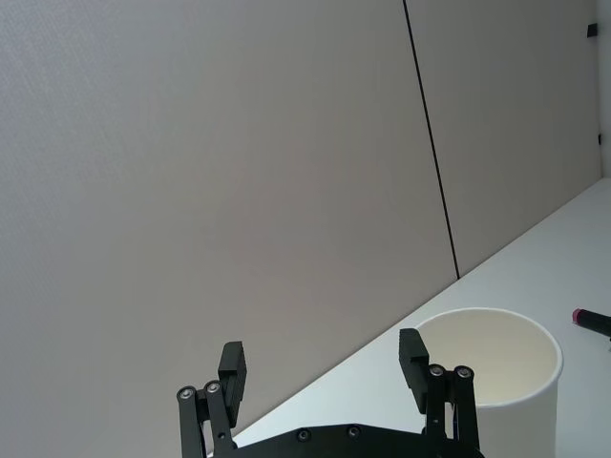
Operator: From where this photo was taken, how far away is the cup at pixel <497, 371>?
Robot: 25.7 cm.
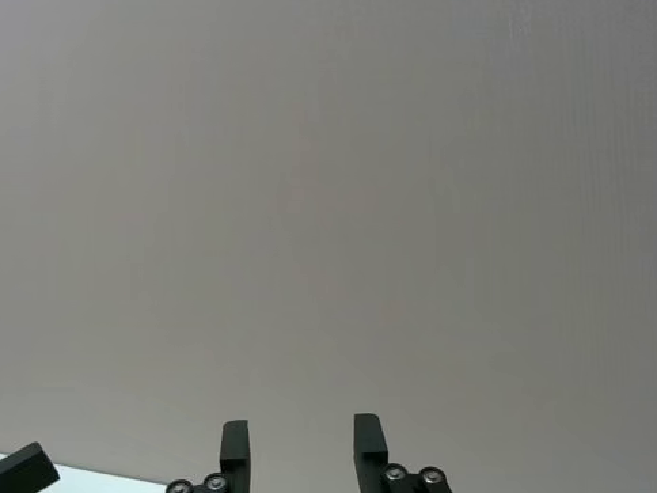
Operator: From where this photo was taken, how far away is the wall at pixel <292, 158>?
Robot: 29.9 cm.
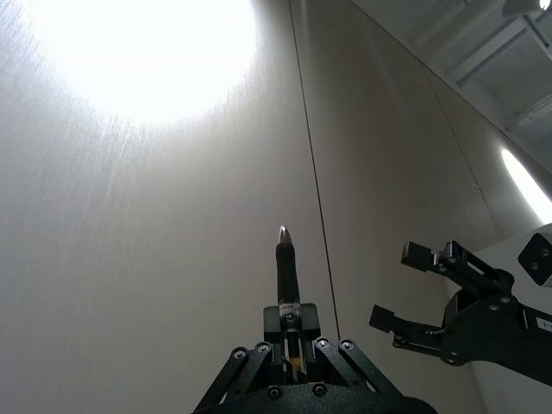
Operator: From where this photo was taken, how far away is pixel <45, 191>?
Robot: 41.2 cm.
